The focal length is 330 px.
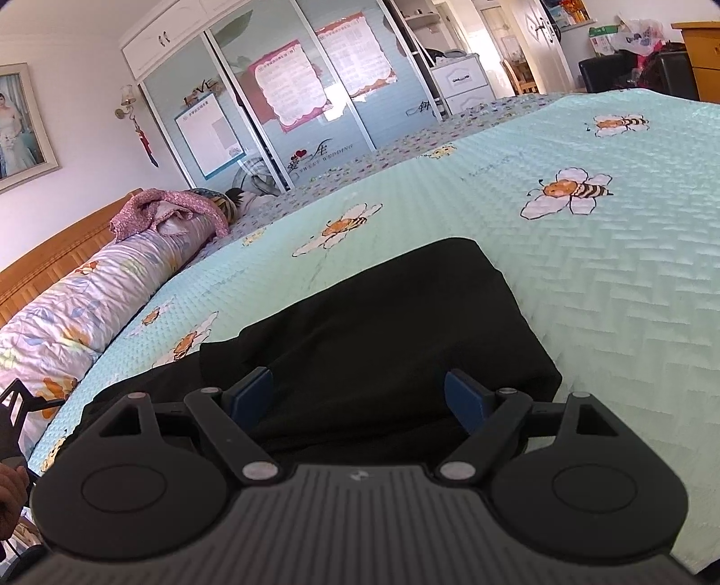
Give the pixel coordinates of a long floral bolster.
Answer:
(68, 306)

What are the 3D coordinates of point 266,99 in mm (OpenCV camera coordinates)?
(-699, -1412, 2069)

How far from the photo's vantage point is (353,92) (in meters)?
2.06

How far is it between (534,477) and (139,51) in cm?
321.3

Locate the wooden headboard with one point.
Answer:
(45, 257)

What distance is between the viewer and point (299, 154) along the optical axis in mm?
2285

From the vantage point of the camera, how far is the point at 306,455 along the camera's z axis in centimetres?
16.3

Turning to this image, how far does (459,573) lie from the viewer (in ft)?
0.11

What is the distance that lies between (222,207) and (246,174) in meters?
0.99

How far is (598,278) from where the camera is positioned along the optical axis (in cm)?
18.3

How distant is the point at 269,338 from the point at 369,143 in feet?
7.47

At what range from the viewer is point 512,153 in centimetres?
50.6

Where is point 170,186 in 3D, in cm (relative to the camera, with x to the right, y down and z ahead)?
(-141.6, -79.2, 209.2)

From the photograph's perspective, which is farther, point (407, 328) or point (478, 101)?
point (478, 101)

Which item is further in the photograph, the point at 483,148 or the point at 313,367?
the point at 483,148

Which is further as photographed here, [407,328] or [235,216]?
[235,216]

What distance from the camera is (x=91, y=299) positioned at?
0.75 meters

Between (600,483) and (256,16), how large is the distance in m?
2.77

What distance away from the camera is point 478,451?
2.48 inches

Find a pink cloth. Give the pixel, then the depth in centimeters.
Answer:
[167, 207], 119.3 centimeters
